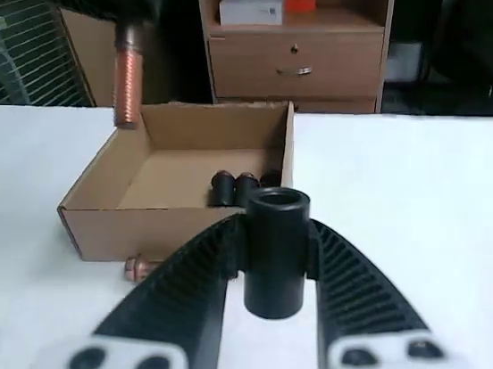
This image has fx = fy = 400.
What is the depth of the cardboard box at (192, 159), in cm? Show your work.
Real size ~ 19.6 cm
Edges: (68, 231), (290, 103)
Size in pixels = sqrt((290 - 68)**2 + (231 - 103)**2) = 256 px
Distance = focal length * real size / size in pixels = 400 * 19.6 / 256 = 30.6 cm
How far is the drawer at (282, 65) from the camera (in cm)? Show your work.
Real size ~ 39.7 cm
Edges: (212, 65), (379, 65)
Size in pixels = 379 - 212 = 167 px
Distance = focal length * real size / size in pixels = 400 * 39.7 / 167 = 95.1 cm
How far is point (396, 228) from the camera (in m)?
0.288
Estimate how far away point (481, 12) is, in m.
1.232
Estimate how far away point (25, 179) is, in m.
0.367
